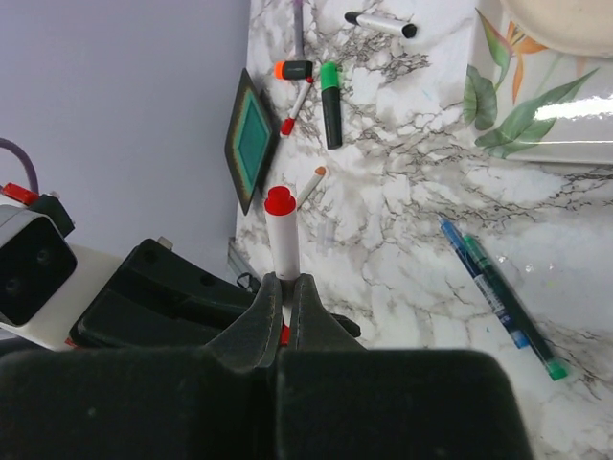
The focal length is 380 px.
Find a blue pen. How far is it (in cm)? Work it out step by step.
Location: (450, 232)
Edges: (441, 216), (523, 347)
Apparent size = √((523 - 441)² + (347 - 216)²) = 155 px
Actual size ≈ 11.6 cm
Distance from the camera = focal length · actual size / apparent size = 380 · 11.6 / 155 = 28.4 cm
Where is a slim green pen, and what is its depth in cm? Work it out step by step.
Location: (556, 371)
Edges: (465, 236), (561, 378)
Apparent size = √((561 - 465)² + (378 - 236)²) = 171 px
Actual size ≈ 11.4 cm
Distance from the camera = focal length · actual size / apparent size = 380 · 11.4 / 171 = 25.3 cm
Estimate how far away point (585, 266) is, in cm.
22.7
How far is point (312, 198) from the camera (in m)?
0.541
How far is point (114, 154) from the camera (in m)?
0.767
